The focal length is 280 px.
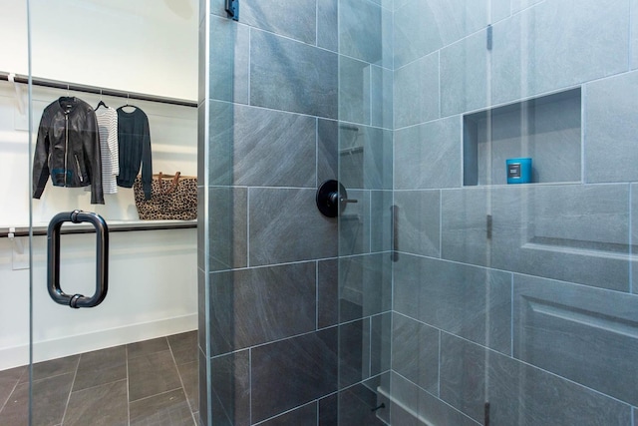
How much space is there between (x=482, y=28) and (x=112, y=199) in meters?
1.78

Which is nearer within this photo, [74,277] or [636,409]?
[636,409]

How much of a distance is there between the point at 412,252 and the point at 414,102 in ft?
2.13

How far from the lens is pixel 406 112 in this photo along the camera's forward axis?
1229 millimetres

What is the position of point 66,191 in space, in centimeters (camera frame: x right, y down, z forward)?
(-110, -10, 122)

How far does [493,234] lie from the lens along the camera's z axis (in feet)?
3.26

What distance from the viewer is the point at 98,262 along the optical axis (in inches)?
38.1

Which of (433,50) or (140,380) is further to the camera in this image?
(140,380)

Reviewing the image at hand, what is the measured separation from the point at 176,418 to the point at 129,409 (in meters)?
0.24

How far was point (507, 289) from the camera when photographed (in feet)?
3.13

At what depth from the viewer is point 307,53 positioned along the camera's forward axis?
1.10 meters

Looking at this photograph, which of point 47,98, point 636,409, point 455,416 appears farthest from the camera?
point 47,98

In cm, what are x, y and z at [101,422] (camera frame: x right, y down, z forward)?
(-98, 94, 126)

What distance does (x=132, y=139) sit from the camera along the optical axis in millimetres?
1459

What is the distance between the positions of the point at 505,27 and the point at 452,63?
186 mm

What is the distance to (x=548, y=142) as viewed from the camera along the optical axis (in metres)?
0.89

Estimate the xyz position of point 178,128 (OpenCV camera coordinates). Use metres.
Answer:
(-0.81, -0.49, 1.62)

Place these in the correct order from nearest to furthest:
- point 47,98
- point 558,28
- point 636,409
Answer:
point 636,409
point 558,28
point 47,98

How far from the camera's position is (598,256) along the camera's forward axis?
76 centimetres

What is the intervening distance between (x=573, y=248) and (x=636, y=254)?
0.12 m

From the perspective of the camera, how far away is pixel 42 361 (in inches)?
51.7

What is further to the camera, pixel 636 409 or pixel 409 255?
pixel 409 255

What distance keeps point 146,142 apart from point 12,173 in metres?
0.99
